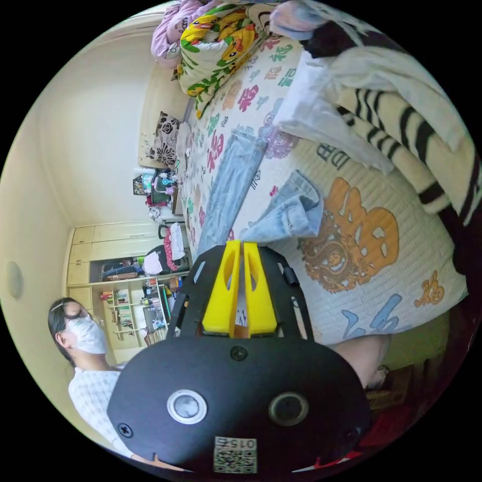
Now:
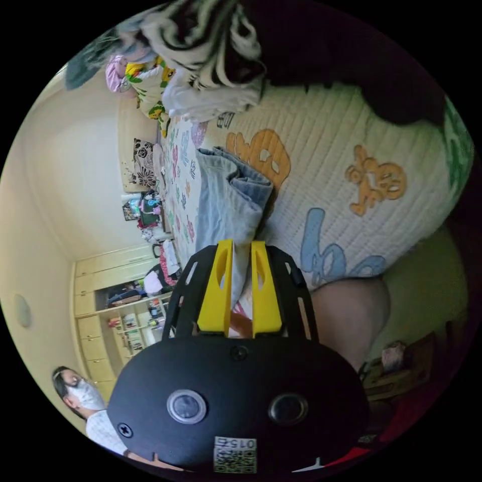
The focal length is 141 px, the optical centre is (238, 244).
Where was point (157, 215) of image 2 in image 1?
[169, 195]
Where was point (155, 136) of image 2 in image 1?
[184, 114]
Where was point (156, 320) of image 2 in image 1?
[150, 300]
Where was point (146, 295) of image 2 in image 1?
[143, 274]
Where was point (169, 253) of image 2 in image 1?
[176, 237]
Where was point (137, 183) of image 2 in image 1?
[155, 158]
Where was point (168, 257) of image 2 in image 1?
[175, 242]
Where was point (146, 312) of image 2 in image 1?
[140, 290]
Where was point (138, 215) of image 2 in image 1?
[148, 191]
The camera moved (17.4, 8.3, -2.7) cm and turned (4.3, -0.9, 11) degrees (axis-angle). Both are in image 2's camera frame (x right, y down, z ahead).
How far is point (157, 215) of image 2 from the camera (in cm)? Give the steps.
In image 1: (169, 195)
Lens distortion: too large to triangulate
Estimated depth ≈ 216.3 cm
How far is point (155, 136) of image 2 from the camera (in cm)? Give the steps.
In image 1: (184, 114)
Lens distortion: too large to triangulate
Estimated depth ≈ 143.0 cm
